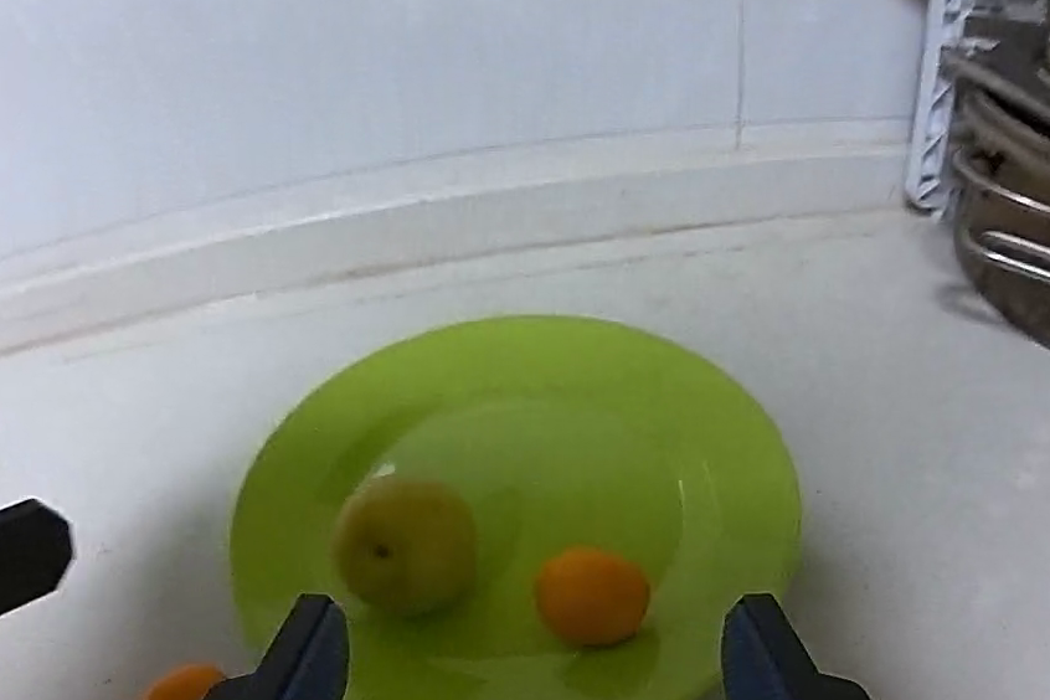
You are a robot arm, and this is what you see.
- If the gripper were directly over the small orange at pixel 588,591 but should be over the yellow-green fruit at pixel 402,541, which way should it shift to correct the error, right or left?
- left
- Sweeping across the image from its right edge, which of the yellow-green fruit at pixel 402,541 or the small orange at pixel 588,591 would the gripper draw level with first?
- the small orange
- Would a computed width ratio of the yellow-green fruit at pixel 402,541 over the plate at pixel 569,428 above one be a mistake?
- yes
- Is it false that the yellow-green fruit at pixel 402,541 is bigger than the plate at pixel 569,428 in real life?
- yes
